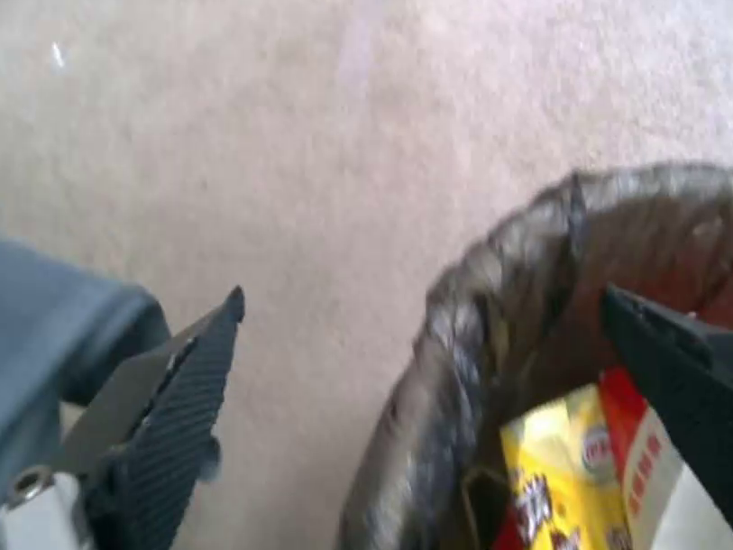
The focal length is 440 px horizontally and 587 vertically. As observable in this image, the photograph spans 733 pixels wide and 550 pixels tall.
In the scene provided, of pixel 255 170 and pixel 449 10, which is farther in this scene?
pixel 449 10

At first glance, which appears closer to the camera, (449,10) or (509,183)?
(509,183)

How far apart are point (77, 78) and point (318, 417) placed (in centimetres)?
50.6

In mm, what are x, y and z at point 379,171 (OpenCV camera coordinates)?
(16, -94, 539)

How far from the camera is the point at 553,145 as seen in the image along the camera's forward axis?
55.8 cm

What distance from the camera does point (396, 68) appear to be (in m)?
0.624

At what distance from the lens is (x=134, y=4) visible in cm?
68.9

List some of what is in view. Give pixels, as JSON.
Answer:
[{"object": "trash bin", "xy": [490, 278]}, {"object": "garbage", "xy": [563, 494]}]

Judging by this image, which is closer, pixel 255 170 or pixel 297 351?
pixel 297 351

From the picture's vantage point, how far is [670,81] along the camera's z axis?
23.98 inches

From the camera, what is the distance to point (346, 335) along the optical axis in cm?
44.3

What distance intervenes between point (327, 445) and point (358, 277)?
0.463 ft

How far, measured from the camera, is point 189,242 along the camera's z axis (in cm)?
49.2

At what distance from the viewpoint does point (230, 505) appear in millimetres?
368

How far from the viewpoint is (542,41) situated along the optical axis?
65.1 cm

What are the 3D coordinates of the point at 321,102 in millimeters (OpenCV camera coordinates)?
(-59, -173, 593)

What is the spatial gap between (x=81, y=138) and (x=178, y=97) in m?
0.123

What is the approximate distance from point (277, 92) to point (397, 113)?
16.4 cm
